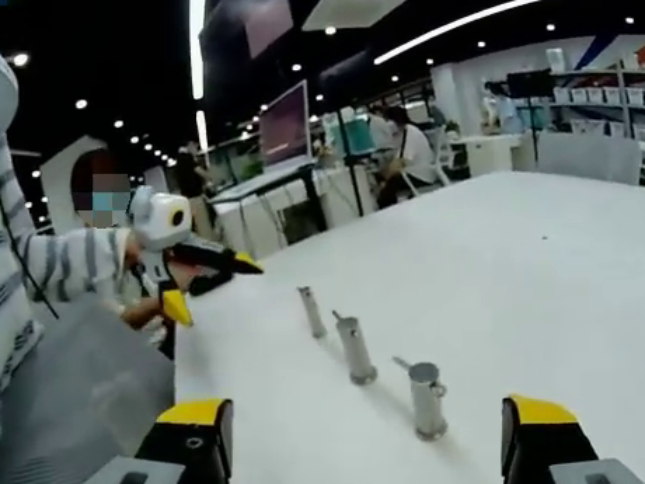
(1) At what distance from the camera does point (449, 162) appear, in inches? Answer in JSON.
Solution: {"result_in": 136.9}
(2) At what distance from the camera does point (307, 345) appear, in inches? Answer in JSON.
Solution: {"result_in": 12.8}
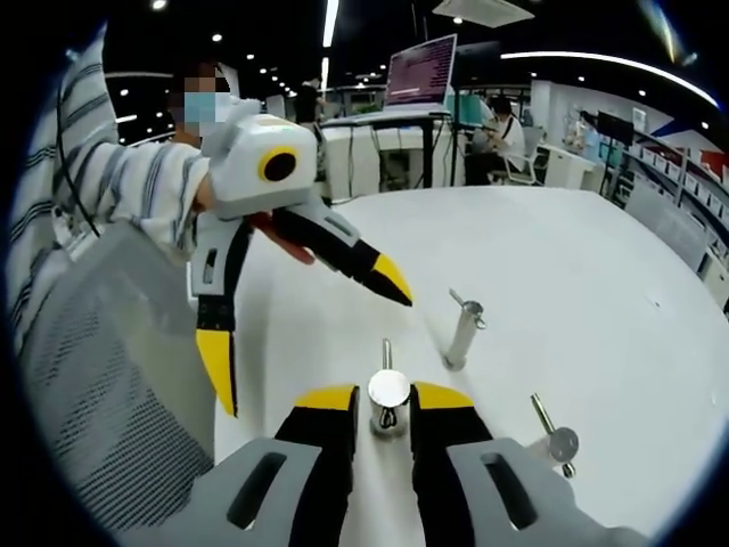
(3) At what distance from the camera does the gripped pin seen at (387, 392) appear, in inches? Answer in JSON.
Solution: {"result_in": 3.9}
(4) At what distance from the camera does point (442, 331) appear, in inches? Answer in JSON.
Solution: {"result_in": 8.1}
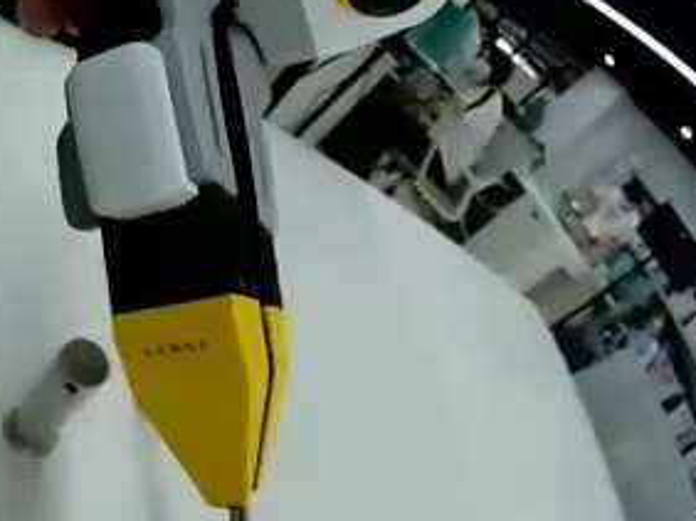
(5) At what distance from the camera does point (620, 329) appear, in inches? Answer in JSON.
Solution: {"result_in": 176.3}
(6) At what distance from the camera does point (294, 470) appear, in inches? Answer in JSON.
Solution: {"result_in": 11.4}
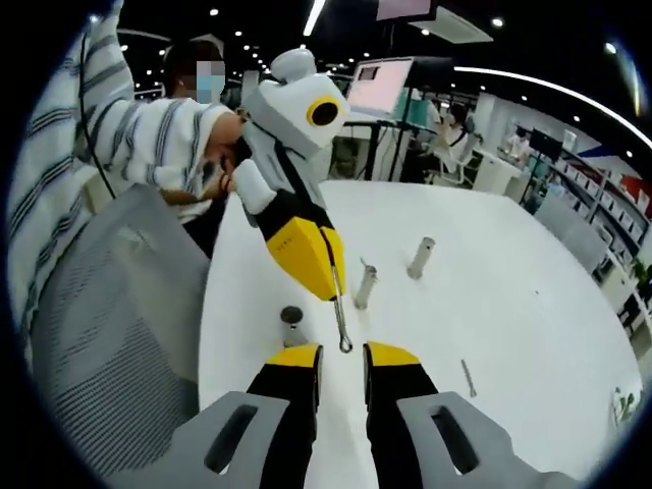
(7) At what distance from the camera does point (490, 400) appear, in inches? Answer in JSON.
Solution: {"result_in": 6.2}
(8) At what distance from the camera does point (330, 354) appear, in inches? Answer in JSON.
Solution: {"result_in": 8.3}
